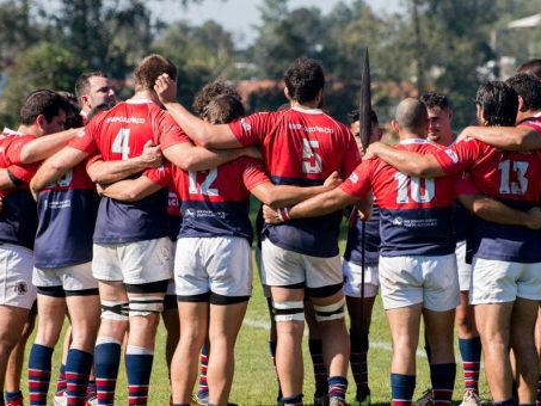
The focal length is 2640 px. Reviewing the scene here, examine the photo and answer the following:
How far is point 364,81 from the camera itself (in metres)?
17.2

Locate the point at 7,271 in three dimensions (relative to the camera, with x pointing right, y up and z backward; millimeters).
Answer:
(-1658, -434, -16721)

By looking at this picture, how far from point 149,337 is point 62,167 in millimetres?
1163

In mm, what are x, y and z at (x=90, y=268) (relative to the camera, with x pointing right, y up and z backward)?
(-1121, -405, -16461)

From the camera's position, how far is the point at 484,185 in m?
15.7

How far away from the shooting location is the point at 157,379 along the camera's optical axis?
69.3ft

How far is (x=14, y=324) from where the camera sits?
54.9 feet

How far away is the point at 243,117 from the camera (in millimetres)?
16537

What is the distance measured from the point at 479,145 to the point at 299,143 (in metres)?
1.11

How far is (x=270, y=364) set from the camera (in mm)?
22488

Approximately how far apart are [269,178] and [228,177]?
0.28m

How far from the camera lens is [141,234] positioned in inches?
631

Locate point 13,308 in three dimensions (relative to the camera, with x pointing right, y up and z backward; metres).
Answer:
(-1.62, -0.67, -16.69)

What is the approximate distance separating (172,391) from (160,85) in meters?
1.87

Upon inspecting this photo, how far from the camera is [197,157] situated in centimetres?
1563

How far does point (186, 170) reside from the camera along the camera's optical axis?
1574 centimetres

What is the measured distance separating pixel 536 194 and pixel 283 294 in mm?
1678

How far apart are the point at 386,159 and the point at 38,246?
232 cm
